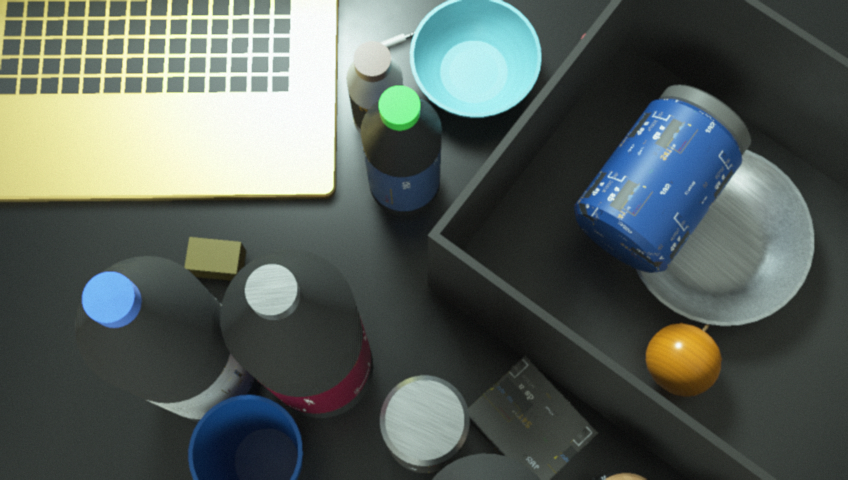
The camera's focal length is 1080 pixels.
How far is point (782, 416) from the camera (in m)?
0.907
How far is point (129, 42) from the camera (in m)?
0.986
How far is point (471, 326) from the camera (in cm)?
93.1
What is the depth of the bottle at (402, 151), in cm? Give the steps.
Physical span ~ 6.0 cm
Edges: (363, 151), (440, 151)
Span in pixels = 440 - 363 = 77 px
Depth = focal length * physical span / span in pixels = 1080 * 6.0 / 77 = 84.2 cm
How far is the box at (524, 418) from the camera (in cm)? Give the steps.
Physical span ~ 8.5 cm
Edges: (493, 385), (566, 462)
Span in pixels = sqrt((566 - 493)**2 + (462 - 385)**2) = 106 px
Depth = focal length * physical span / span in pixels = 1080 * 8.5 / 106 = 86.6 cm
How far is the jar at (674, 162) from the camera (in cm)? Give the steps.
Physical span ~ 14.9 cm
Edges: (608, 252), (720, 101)
Span in pixels = sqrt((720 - 608)**2 + (252 - 101)**2) = 188 px
Depth = focal length * physical span / span in pixels = 1080 * 14.9 / 188 = 85.6 cm
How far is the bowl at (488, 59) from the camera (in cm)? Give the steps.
Physical span ~ 11.6 cm
Edges: (410, 59), (540, 59)
Span in pixels = 540 - 410 = 130 px
Depth = focal length * physical span / span in pixels = 1080 * 11.6 / 130 = 96.4 cm
